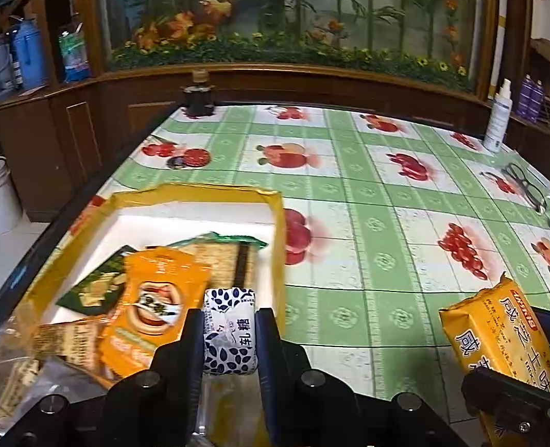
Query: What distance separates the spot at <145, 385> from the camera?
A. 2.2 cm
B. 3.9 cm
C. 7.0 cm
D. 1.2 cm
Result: C.
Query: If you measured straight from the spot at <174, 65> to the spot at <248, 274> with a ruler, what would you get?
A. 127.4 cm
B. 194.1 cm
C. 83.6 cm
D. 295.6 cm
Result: A.
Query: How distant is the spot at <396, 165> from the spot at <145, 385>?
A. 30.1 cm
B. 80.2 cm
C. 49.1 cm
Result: C.
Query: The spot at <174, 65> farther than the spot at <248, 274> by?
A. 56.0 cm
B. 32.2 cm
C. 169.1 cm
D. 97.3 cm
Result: D.
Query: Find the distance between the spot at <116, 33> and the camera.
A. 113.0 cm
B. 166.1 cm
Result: A.
